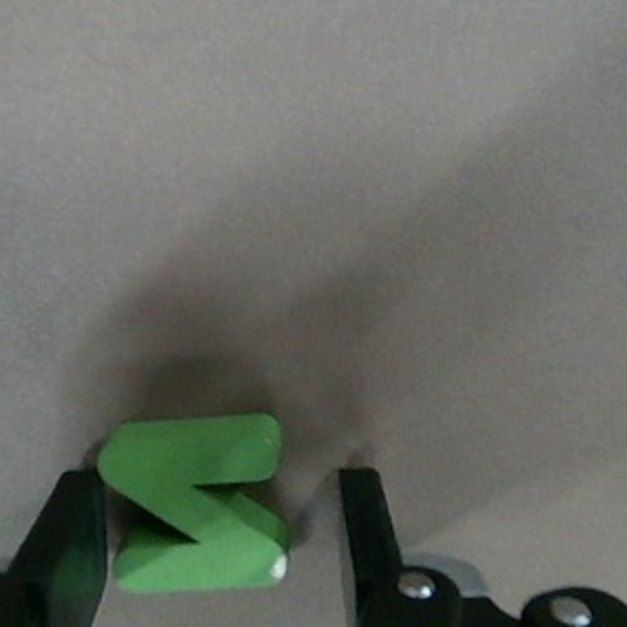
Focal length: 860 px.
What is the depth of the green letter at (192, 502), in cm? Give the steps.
Actual size: about 3.1 cm
Edges: (187, 420), (198, 590)
Size in the image = sqrt((198 - 187)^2 + (590 - 420)^2) = 170 px
Depth = focal length * actual size / size in the image = 860 * 3.1 / 170 = 15.7 cm
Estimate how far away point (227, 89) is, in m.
0.147
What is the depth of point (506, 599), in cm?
16.2
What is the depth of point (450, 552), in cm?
16.1
